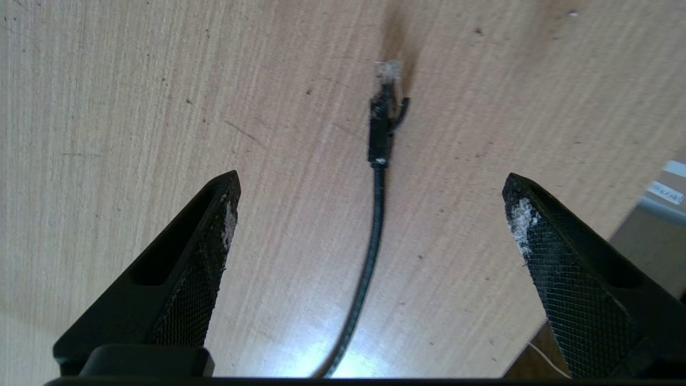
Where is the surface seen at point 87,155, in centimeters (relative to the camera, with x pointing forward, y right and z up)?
(17.4, -12.8, 2.2)

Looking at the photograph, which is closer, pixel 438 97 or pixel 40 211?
pixel 438 97

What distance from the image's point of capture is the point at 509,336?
0.596 ft

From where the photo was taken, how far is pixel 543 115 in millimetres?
140

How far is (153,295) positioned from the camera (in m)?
0.07

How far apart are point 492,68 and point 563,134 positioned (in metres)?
0.04

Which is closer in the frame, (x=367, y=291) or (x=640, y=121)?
(x=640, y=121)

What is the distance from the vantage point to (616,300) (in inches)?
2.70

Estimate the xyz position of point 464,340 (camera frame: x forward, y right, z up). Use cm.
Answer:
(18.8, 6.5, -7.6)

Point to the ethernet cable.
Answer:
[375,214]

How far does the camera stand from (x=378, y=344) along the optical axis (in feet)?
0.65

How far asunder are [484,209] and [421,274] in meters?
0.04

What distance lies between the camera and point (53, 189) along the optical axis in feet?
0.60

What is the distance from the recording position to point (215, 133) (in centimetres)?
16.3

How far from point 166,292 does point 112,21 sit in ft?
0.45

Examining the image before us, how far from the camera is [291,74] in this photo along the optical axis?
0.15m

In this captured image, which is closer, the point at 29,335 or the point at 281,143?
the point at 281,143

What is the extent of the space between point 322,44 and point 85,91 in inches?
4.45
